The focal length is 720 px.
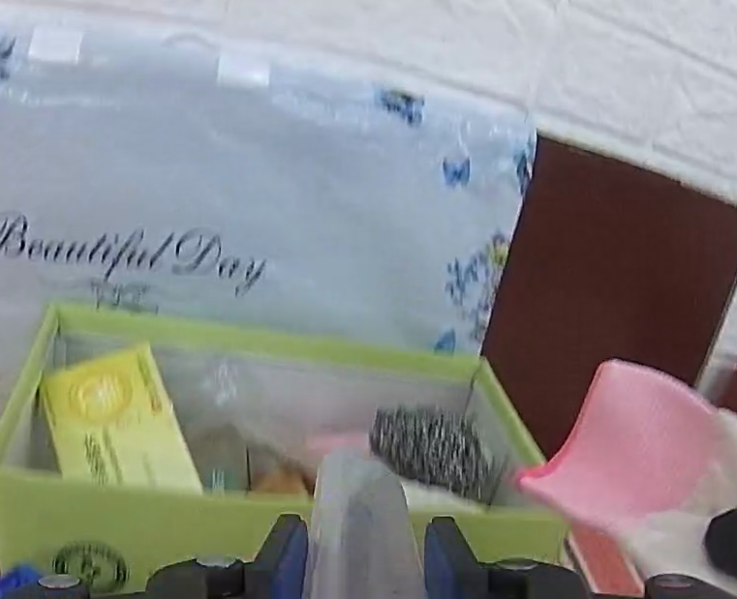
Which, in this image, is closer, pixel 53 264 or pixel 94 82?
pixel 94 82

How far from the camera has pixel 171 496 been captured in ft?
0.930

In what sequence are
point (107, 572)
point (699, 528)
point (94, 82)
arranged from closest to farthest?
point (699, 528)
point (107, 572)
point (94, 82)

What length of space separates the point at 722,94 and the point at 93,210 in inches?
17.48

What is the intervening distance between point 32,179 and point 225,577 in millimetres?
339

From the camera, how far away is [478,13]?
42.1cm

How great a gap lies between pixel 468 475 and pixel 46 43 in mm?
332

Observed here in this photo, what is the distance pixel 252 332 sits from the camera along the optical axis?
431mm

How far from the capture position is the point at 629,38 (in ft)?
1.470

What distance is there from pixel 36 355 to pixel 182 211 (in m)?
0.116

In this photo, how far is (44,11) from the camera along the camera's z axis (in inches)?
14.17

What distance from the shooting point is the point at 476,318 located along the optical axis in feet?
1.562

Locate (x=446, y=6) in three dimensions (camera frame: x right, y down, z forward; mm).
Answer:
(48, -181, 415)

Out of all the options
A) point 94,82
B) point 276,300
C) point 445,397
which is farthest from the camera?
point 445,397

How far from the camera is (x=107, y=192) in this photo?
0.387 m

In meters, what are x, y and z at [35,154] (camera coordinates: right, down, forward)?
(-0.186, -0.084, 0.368)

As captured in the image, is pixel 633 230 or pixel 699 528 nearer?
pixel 699 528

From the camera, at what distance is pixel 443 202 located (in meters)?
0.439

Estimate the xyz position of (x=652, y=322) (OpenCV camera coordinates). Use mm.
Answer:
(214, 15, 515)

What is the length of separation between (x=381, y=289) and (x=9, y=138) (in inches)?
9.56

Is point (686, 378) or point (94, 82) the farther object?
point (686, 378)

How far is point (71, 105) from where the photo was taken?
0.363 m

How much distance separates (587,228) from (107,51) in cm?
32.3
